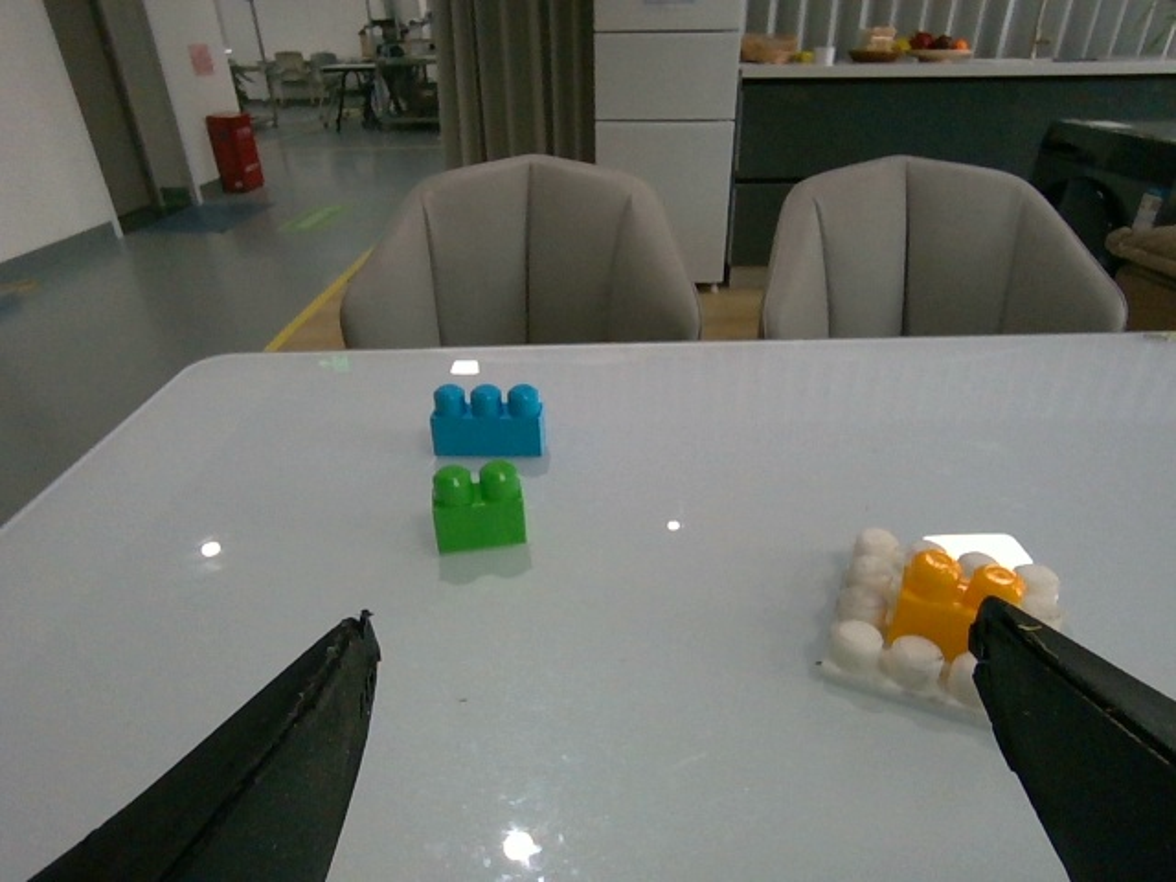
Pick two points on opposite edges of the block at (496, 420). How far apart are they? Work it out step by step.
True size ≈ 9.7 cm
Edge pixels: (430, 420), (542, 420)
Apparent size = 542 - 430 = 112 px
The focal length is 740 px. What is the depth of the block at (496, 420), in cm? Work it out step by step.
Depth = focal length × true size / apparent size = 740 × 9.7 / 112 = 64.1 cm
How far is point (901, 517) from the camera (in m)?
0.562
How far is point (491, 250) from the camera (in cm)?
103.6
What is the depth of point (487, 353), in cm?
86.1
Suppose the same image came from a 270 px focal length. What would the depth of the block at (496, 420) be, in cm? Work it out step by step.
Depth = focal length × true size / apparent size = 270 × 9.7 / 112 = 23.4 cm
